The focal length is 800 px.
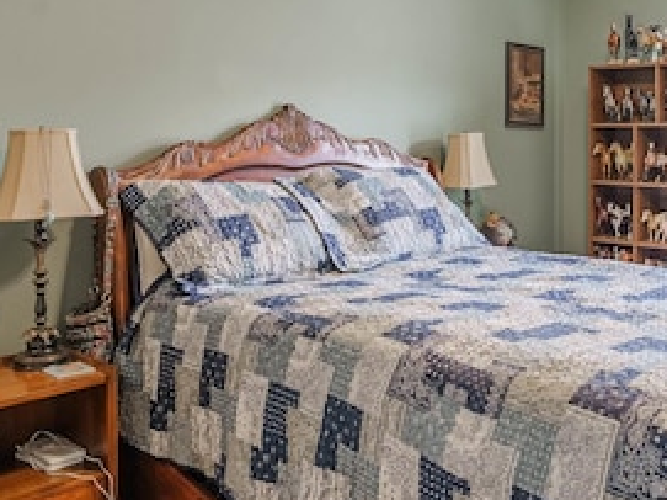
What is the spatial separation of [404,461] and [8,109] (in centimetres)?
182

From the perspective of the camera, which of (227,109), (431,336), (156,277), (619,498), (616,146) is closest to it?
(619,498)

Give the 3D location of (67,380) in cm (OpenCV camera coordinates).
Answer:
(-76, 37, 251)

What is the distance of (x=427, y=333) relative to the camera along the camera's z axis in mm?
1985

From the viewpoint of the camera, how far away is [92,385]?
2.57 metres

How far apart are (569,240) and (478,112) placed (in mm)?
1117

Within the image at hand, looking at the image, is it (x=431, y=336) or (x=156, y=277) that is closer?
(x=431, y=336)

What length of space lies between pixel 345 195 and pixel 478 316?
123 centimetres

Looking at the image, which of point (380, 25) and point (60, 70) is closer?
point (60, 70)

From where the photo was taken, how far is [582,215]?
15.9 ft

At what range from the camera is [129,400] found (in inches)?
108

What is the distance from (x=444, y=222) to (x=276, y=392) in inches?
58.3

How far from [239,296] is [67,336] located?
650 millimetres

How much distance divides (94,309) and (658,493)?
200 cm

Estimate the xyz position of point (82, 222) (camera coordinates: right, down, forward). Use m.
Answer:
(-0.88, -0.11, 2.98)

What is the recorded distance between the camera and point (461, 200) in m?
4.32

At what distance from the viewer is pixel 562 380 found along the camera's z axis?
5.29 feet

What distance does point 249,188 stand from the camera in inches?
119

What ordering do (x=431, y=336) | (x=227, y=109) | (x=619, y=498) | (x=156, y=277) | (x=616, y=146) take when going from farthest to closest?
(x=616, y=146) → (x=227, y=109) → (x=156, y=277) → (x=431, y=336) → (x=619, y=498)

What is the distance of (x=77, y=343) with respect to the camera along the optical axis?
2777 mm

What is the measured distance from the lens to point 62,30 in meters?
2.86

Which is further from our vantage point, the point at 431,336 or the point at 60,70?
the point at 60,70

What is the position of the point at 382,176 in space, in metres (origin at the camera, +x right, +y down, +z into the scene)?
(0.22, -0.33, 3.44)
